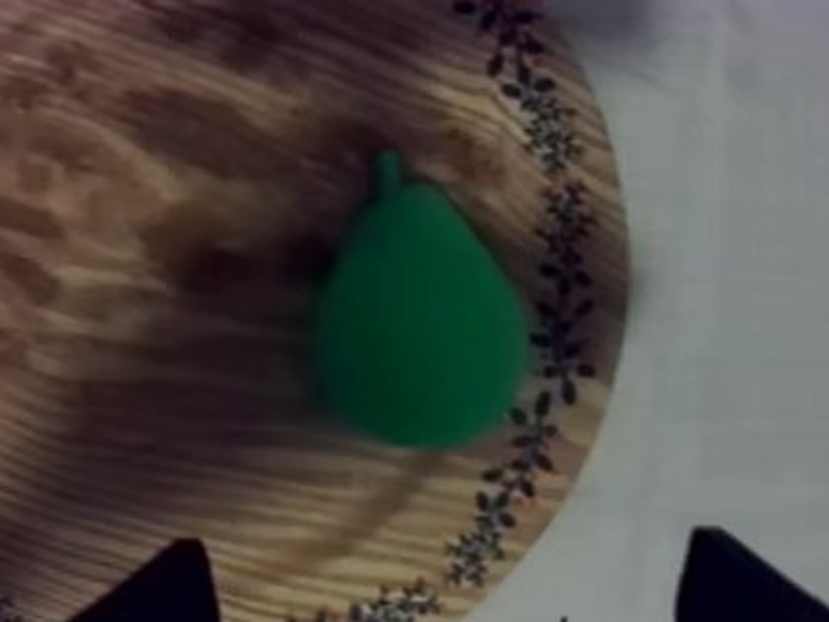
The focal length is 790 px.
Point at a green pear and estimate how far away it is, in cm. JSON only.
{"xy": [420, 325], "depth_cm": 20.8}
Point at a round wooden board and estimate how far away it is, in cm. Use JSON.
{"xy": [39, 284], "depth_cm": 22.5}
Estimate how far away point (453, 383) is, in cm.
21.2
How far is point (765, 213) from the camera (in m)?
0.288
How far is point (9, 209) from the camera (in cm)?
21.7
